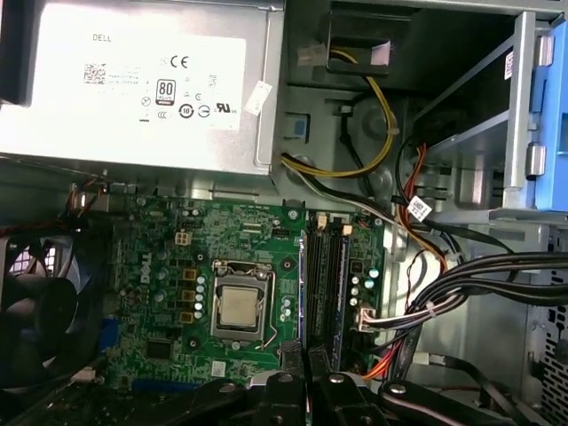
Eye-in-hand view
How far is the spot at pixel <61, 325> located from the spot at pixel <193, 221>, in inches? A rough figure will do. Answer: 5 inches
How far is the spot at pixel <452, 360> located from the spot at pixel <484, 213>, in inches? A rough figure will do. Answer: 5 inches
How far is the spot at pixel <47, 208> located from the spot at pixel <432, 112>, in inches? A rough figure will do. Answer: 11 inches
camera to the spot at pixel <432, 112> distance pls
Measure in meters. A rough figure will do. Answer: 0.27 meters
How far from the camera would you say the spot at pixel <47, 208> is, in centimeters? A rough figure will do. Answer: 23 centimeters
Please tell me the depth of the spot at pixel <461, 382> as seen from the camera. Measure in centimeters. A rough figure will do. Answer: 30 centimeters
